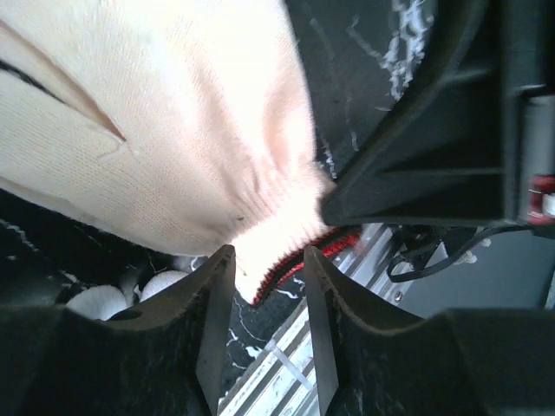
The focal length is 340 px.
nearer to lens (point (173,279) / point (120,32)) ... point (120,32)
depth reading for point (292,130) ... 170 millimeters
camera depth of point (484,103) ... 130 millimeters
